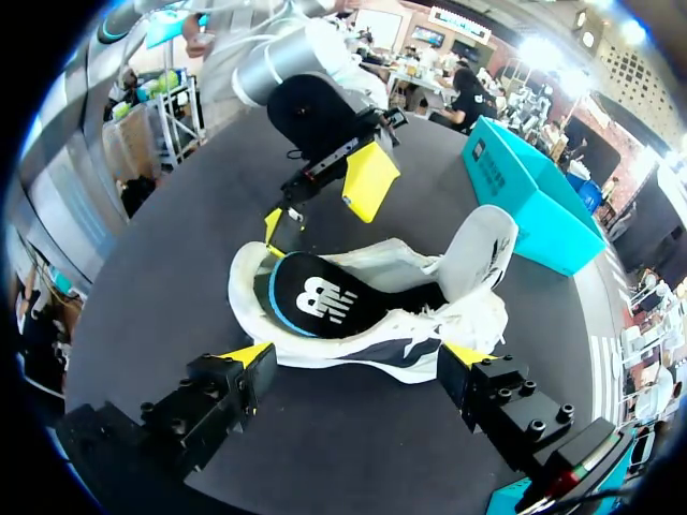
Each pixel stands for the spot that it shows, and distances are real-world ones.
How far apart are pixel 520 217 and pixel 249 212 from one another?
0.424 meters

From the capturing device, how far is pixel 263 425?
0.532ft

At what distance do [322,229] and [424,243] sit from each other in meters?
0.150

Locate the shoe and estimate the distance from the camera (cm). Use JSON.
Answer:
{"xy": [472, 258], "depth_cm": 13.9}

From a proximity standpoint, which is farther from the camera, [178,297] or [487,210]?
[178,297]

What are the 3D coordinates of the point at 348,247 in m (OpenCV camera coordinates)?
(-0.014, -0.022, 0.296)

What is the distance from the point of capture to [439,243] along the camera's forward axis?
33.4 centimetres

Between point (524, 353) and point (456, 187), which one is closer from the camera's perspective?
point (524, 353)

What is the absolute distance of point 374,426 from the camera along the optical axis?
182 millimetres

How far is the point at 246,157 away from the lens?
14.59 inches

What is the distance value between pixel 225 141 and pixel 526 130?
463.6 cm

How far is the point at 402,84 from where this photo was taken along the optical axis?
1926 millimetres

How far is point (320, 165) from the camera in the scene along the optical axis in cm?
19.1

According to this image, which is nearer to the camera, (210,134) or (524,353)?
(524,353)

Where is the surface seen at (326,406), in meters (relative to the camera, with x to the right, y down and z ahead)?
(-0.031, 0.138, 0.187)

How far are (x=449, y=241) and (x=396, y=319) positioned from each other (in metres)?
0.250

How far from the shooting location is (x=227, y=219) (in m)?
0.282

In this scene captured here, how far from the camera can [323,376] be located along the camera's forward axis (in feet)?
0.668
